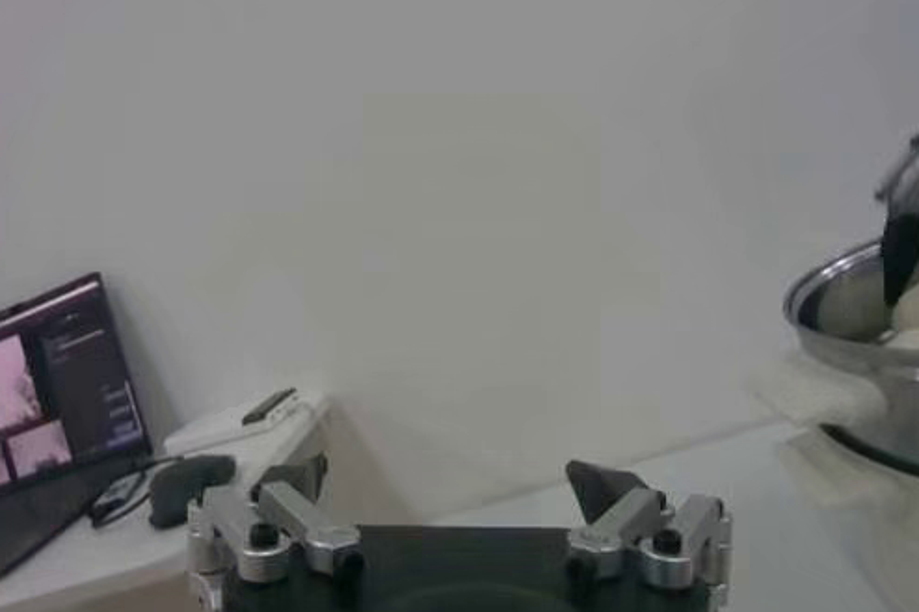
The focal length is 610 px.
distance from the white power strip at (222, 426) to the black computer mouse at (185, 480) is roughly nineteen centimetres
